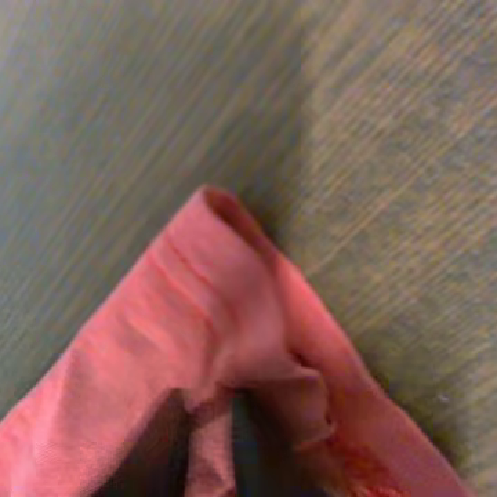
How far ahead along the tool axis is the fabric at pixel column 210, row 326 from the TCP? around 1.3 cm
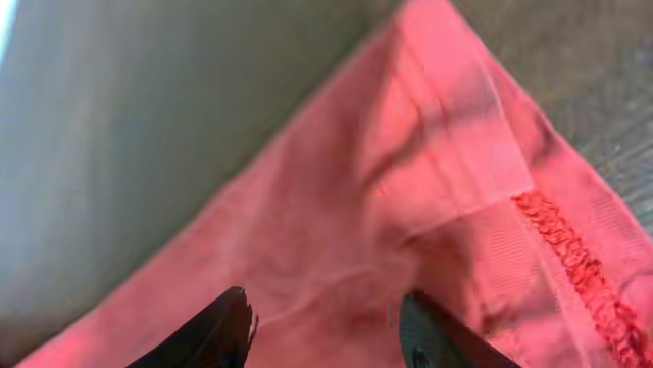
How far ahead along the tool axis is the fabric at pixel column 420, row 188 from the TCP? around 1.7 cm
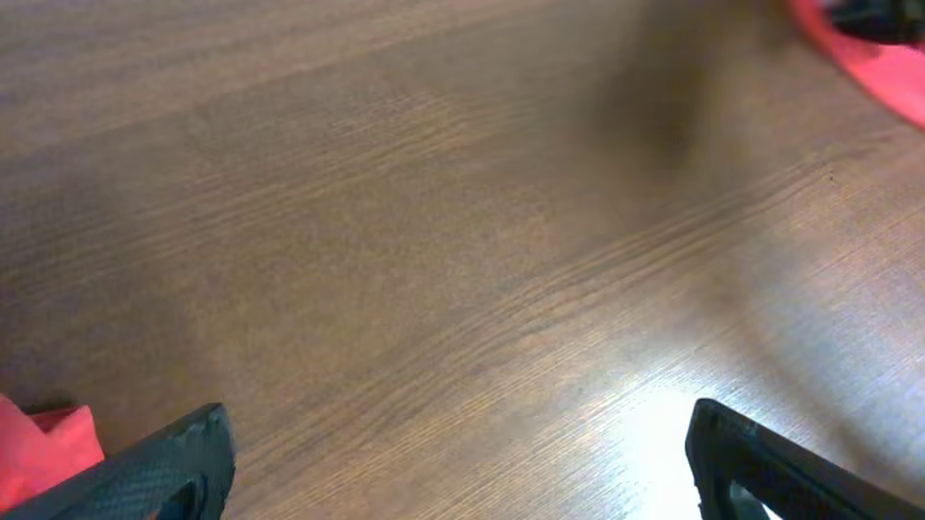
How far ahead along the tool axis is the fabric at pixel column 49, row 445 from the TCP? around 9.3 cm
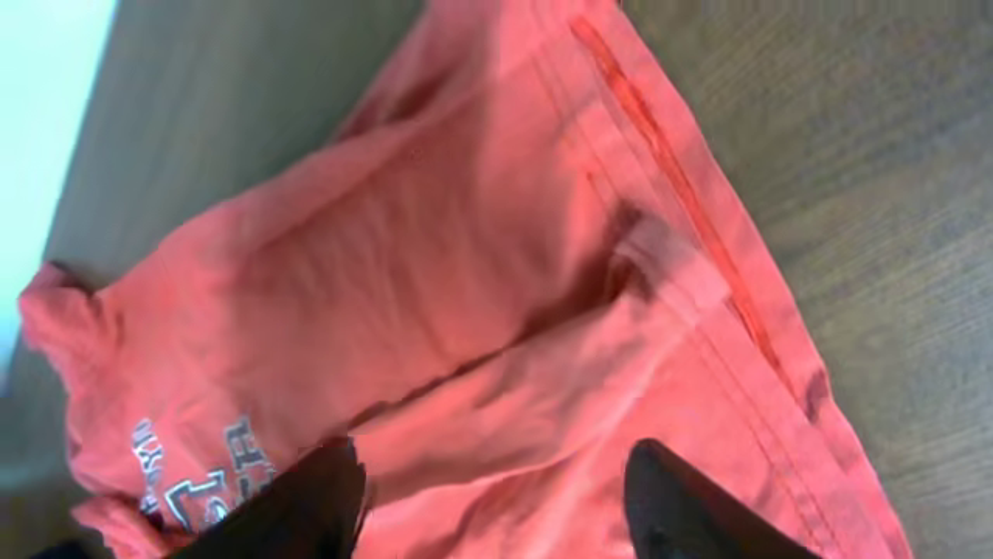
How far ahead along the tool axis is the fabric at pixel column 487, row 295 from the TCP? around 14.0 cm
